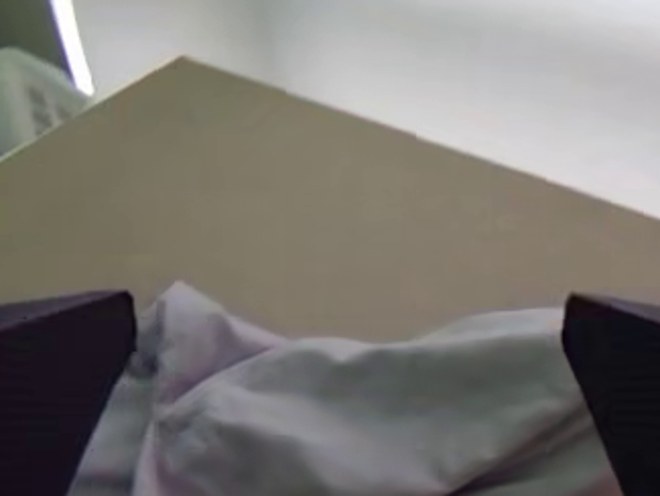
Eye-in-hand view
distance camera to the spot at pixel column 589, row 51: 573 mm
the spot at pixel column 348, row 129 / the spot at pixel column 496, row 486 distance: 447 mm
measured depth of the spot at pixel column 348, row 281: 560 mm
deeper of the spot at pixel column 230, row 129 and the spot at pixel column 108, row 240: The spot at pixel column 230, row 129
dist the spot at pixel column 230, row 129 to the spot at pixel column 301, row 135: 86 mm
